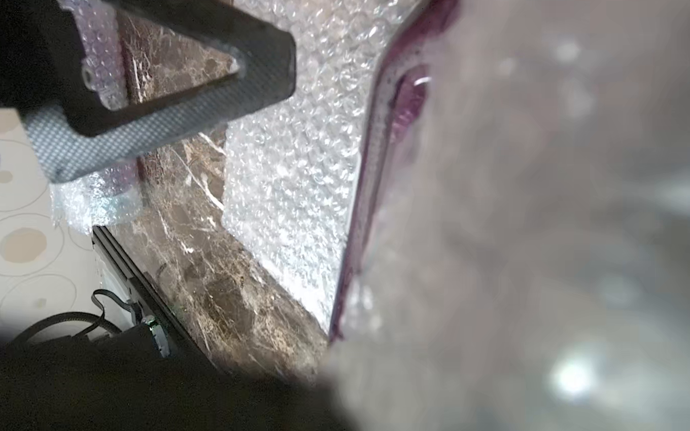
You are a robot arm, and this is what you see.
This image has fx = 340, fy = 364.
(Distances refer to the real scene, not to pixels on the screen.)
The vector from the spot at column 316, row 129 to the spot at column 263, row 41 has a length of 3.5 in.
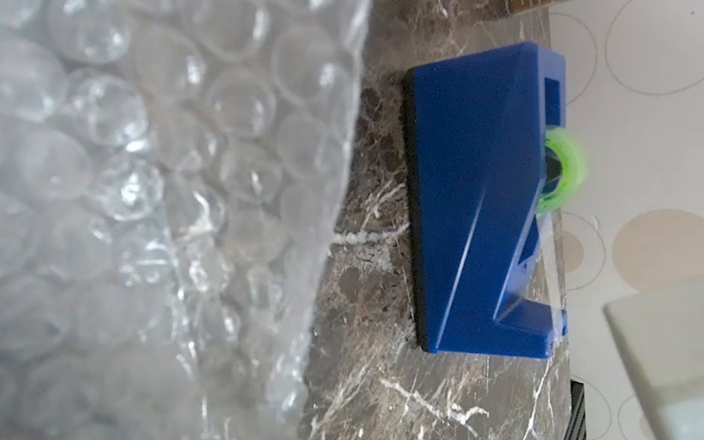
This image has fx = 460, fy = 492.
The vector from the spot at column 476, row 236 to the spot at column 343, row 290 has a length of 3.1 in.
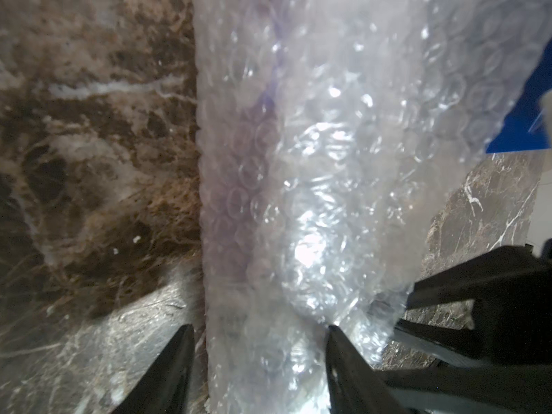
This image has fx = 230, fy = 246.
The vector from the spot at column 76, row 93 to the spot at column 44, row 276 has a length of 2.6 in.
